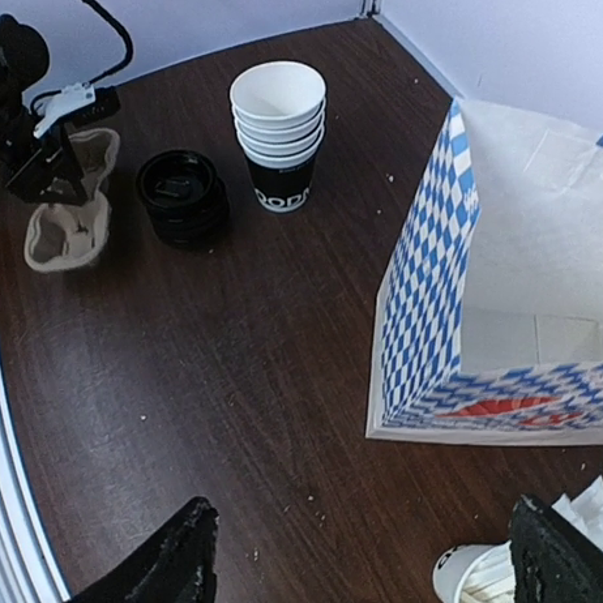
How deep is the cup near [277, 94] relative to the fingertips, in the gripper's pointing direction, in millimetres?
380 millimetres.
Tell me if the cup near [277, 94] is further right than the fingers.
No.
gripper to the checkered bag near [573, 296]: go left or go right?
Right.
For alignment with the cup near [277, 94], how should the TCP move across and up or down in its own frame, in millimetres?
81 millimetres to the left, 98 millimetres up.
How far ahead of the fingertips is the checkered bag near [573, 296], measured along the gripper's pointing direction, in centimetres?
32.0 centimetres.
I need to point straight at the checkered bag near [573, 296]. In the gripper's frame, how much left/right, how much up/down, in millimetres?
220 millimetres to the right, 91 millimetres down.
